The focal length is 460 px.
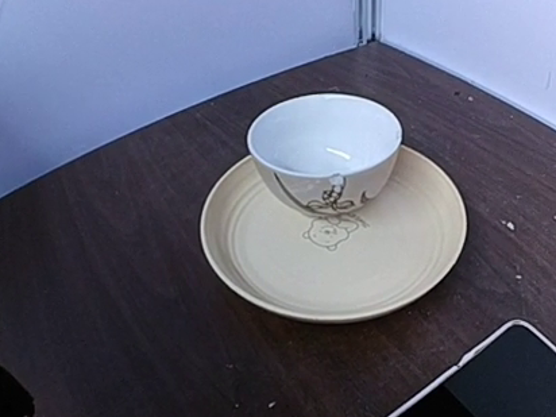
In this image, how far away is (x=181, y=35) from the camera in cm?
54.6

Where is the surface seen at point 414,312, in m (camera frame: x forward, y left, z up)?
(0.296, -0.093, -0.070)

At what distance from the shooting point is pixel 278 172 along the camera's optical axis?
1.030ft

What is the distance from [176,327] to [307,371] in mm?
99

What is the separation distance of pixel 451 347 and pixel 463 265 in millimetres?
73

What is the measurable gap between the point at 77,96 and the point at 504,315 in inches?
19.81

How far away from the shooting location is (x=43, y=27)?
44.5 centimetres

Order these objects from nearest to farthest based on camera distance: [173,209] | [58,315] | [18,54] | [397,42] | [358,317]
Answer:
1. [358,317]
2. [58,315]
3. [173,209]
4. [18,54]
5. [397,42]

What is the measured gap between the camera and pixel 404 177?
378 millimetres

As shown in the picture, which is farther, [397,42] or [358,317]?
[397,42]

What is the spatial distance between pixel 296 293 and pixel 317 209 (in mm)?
64

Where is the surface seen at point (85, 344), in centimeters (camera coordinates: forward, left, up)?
(30.5, 14.2, -9.6)

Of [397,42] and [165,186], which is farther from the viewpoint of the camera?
[397,42]

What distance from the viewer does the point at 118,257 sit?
36.7cm

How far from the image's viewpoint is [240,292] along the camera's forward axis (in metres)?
0.291

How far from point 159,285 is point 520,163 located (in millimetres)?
346

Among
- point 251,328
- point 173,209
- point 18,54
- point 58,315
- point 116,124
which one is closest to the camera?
point 251,328

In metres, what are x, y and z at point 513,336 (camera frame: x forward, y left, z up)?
(0.256, -0.149, -0.081)

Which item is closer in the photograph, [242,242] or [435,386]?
[435,386]

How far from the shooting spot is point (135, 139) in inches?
19.79

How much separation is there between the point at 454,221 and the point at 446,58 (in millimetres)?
361

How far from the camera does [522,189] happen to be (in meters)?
0.373

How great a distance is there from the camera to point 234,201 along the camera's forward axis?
14.72 inches
